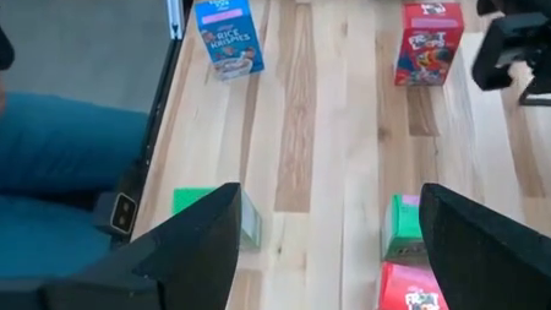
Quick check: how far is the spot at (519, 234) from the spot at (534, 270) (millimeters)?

13 mm

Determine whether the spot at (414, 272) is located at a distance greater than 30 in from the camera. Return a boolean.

False

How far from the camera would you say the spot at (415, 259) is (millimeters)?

436 mm

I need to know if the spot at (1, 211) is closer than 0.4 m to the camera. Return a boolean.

False

